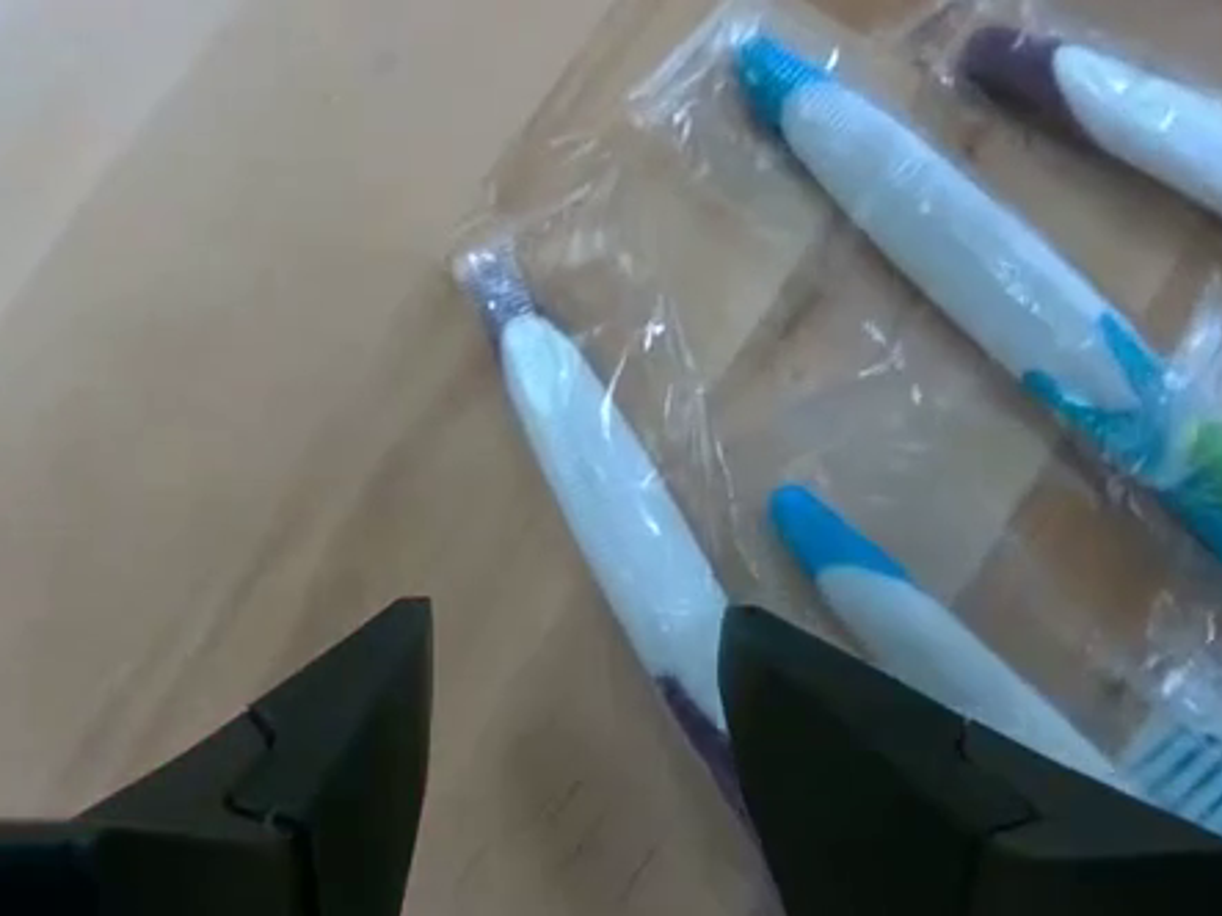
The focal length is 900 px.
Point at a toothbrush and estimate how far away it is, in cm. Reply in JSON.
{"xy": [1173, 133], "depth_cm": 12.6}
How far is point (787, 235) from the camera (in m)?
0.133
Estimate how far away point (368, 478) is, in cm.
13.0
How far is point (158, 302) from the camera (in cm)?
13.3
